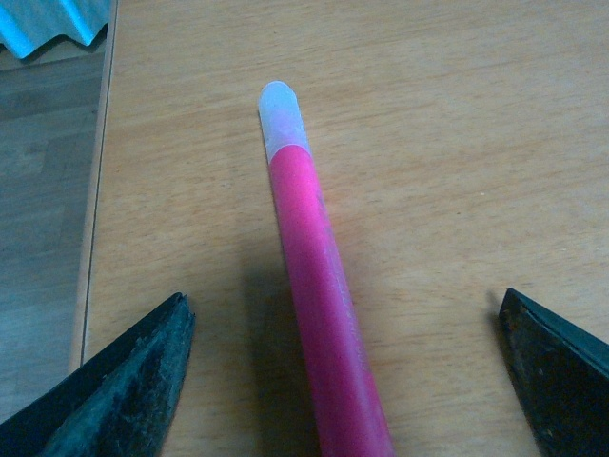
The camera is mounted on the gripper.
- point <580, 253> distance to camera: 11cm
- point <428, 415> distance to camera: 9cm
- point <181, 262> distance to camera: 12cm
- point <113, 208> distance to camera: 13cm
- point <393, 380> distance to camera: 10cm
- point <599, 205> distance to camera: 12cm
